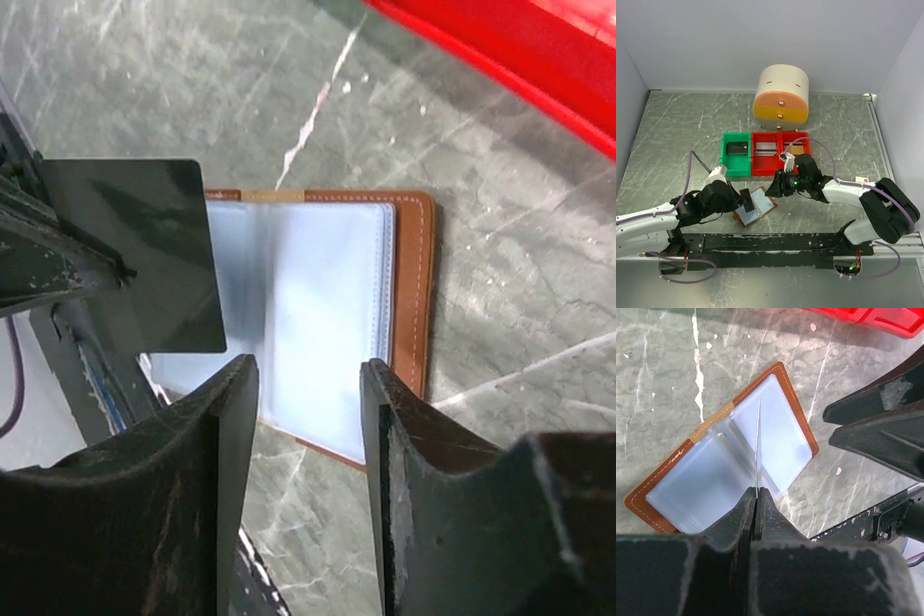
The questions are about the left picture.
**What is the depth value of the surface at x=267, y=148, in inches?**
It's roughly 8.6 inches from the lens.

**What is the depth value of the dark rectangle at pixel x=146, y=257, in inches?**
It's roughly 7.5 inches from the lens.

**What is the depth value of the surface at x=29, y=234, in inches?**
It's roughly 7.0 inches from the lens.

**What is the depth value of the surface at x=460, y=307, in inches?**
It's roughly 6.3 inches from the lens.

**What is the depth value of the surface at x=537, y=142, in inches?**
It's roughly 5.5 inches from the lens.

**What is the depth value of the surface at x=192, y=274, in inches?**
It's roughly 7.6 inches from the lens.

